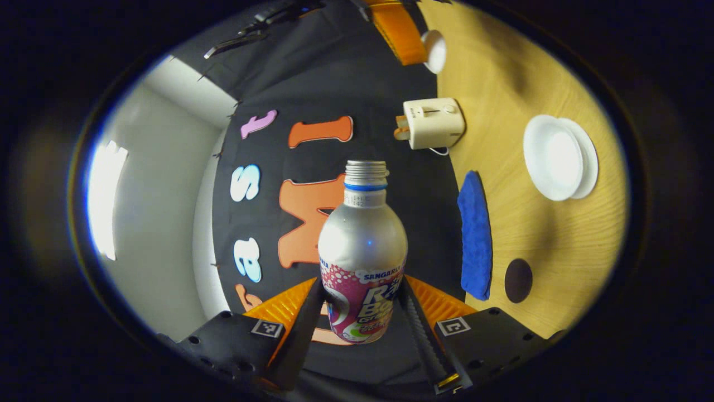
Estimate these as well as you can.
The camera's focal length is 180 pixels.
Q1. depth of the point at 227,285
Answer in inches. Use a full sentence.
A1. The depth of the point at 227,285 is 31.3 in.

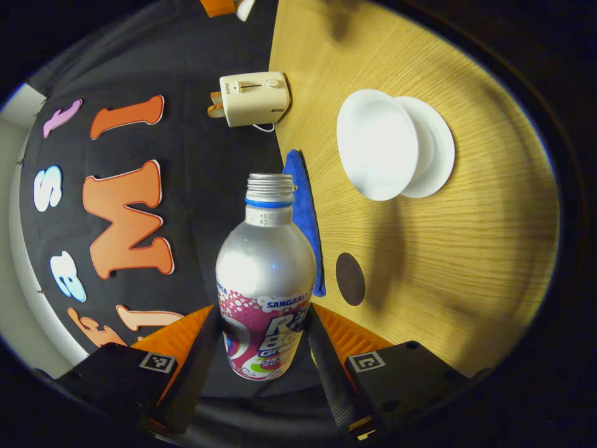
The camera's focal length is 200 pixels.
Q2. depth of the coaster at pixel 350,279
Answer in inches. Use a full sentence.
A2. The depth of the coaster at pixel 350,279 is 11.3 in.

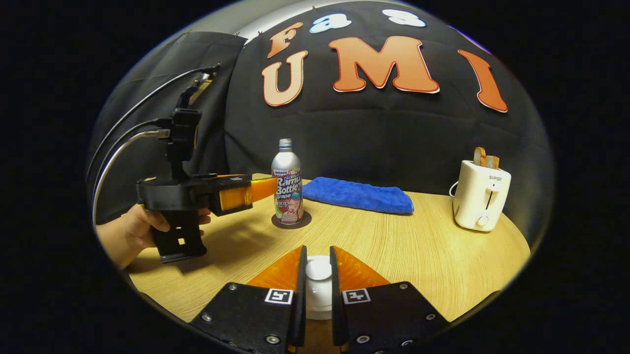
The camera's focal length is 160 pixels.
Q3. depth of the coaster at pixel 304,220
Answer in inches. Use a full sentence.
A3. The depth of the coaster at pixel 304,220 is 12.9 in.

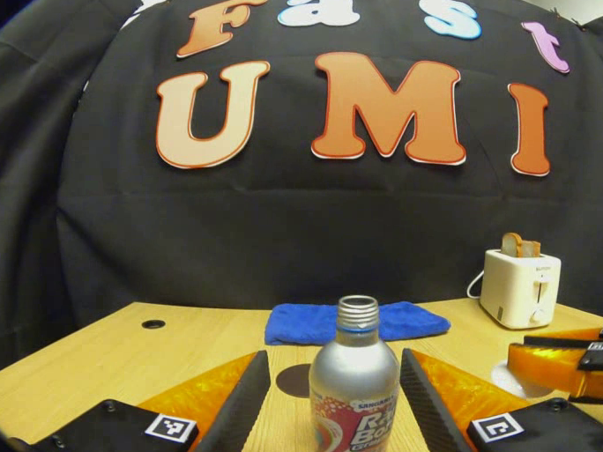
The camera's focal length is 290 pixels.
Q4. depth of the point at 204,337
Answer in inches. Use a full sentence.
A4. The depth of the point at 204,337 is 17.8 in.

